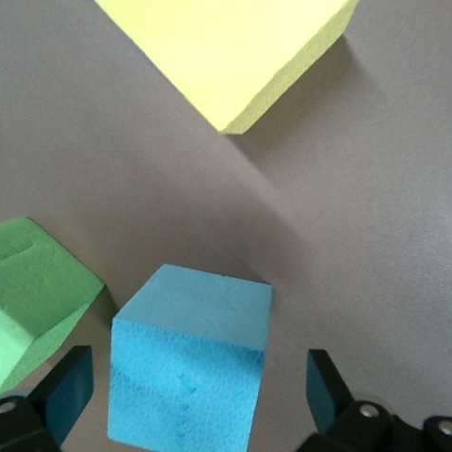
Prompt: Which side should I shove the green cube at (6, 292) from, right or left, so it slides out of the frame across the closer side edge?
Response: right

Prompt: Knock the green cube at (6, 292) into the light blue matte cube at (189, 334): which way does the light blue matte cube at (189, 334) go on camera, left or right?
Response: right

